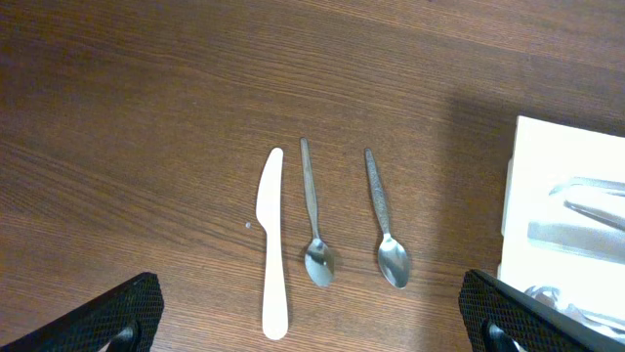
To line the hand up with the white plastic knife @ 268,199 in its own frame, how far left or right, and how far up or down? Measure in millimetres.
Move 43 millimetres left and 82 millimetres down.

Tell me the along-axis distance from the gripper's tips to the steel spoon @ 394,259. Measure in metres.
Around 0.16 metres forward.

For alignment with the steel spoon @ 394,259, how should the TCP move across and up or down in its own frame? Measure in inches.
Move the gripper 3 inches right and 5 inches down.

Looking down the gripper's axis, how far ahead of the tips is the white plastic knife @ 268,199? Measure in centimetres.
19 centimetres.

